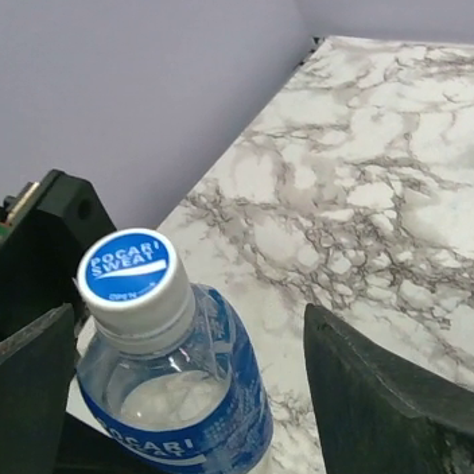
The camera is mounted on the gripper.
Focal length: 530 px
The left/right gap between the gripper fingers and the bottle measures 0.6 centimeters to the left.
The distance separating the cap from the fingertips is 2.0 centimeters.
